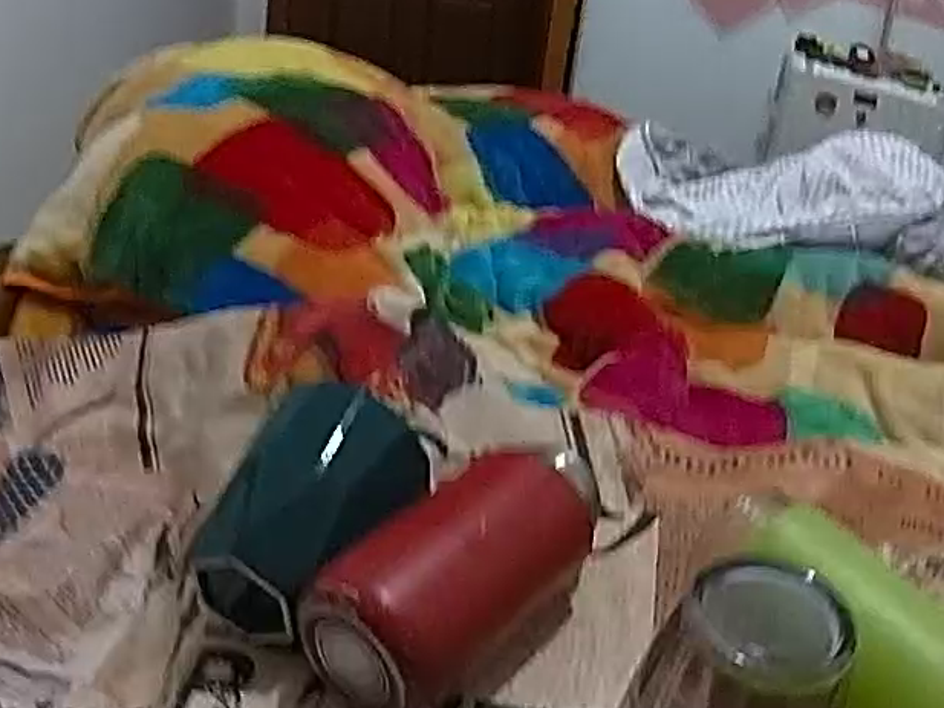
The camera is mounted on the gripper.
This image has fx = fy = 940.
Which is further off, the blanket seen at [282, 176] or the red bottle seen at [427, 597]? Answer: The blanket, it's more distant.
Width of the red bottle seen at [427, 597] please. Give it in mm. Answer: Something like 57 mm.
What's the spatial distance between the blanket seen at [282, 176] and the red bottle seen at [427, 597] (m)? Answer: About 0.538 m apart.
